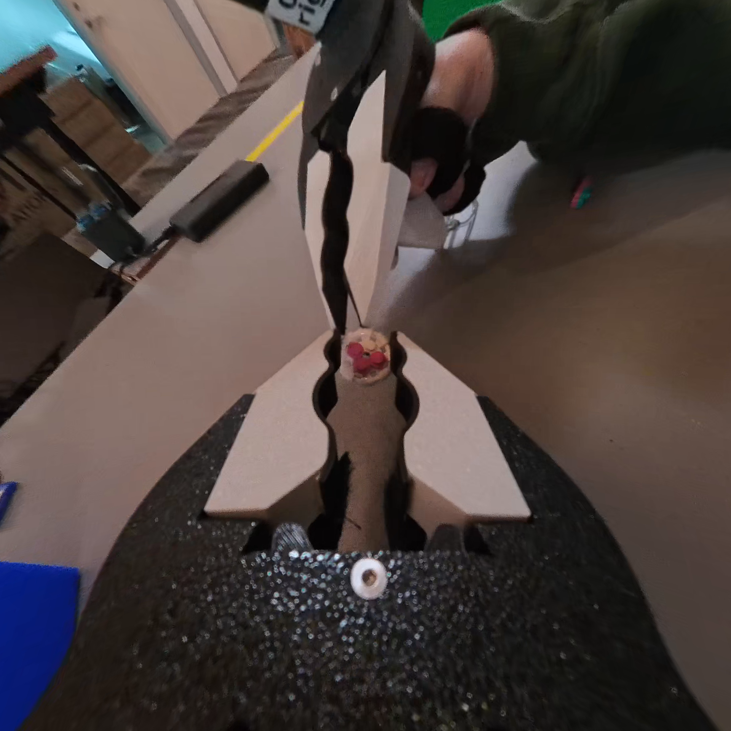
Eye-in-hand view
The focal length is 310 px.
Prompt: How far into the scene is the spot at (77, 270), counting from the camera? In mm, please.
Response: 403 mm

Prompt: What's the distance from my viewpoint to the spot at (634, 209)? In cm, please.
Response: 19.6 cm

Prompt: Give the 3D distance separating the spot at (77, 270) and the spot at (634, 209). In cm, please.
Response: 59.0 cm

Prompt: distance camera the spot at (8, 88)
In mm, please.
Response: 1023 mm

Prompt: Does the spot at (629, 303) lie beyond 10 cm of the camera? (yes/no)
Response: Yes

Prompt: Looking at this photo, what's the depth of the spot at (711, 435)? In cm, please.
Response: 12.7 cm

